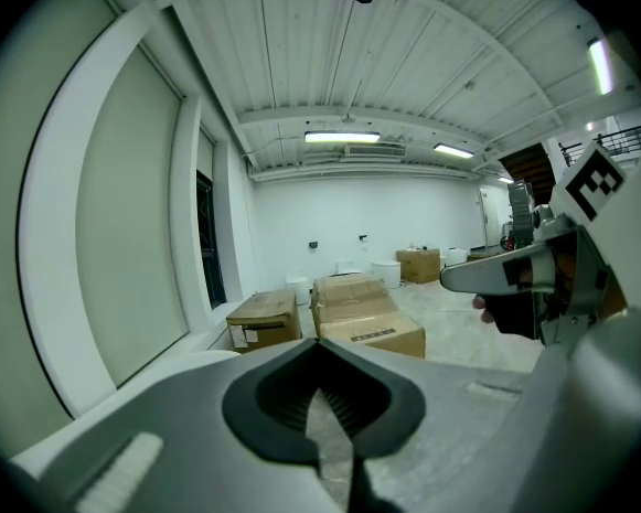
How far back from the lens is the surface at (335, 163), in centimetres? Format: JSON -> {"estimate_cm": 291.3}
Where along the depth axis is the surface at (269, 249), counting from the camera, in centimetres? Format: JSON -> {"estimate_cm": 315.4}
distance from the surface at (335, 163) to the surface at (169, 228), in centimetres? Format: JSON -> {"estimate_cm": 286.3}
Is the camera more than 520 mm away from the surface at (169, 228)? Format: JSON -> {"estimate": true}
